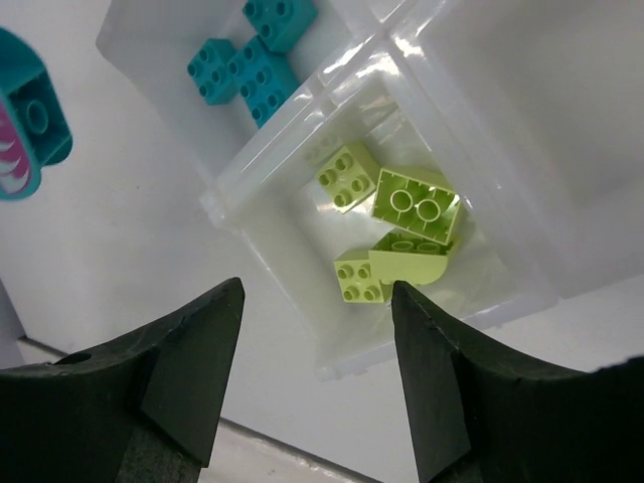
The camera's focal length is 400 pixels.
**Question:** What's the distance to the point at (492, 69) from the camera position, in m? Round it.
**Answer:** 0.19 metres

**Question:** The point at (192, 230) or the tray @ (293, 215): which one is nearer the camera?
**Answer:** the tray @ (293, 215)

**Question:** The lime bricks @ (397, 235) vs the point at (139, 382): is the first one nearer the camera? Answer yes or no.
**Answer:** no

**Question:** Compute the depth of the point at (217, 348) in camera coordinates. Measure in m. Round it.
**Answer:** 0.12 metres

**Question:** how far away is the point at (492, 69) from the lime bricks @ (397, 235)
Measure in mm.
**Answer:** 105 millimetres

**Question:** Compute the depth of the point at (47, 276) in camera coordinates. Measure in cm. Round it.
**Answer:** 59 centimetres

